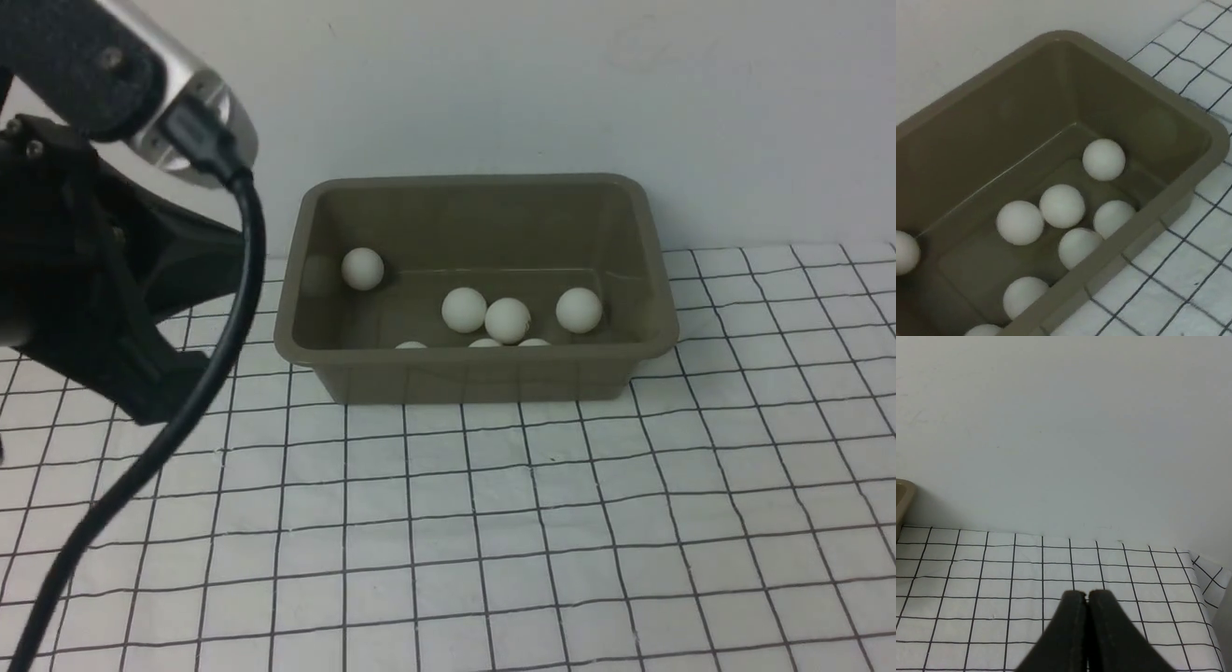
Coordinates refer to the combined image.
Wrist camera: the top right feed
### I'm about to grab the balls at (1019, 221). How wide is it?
4.1 centimetres

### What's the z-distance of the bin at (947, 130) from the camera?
50.2 centimetres

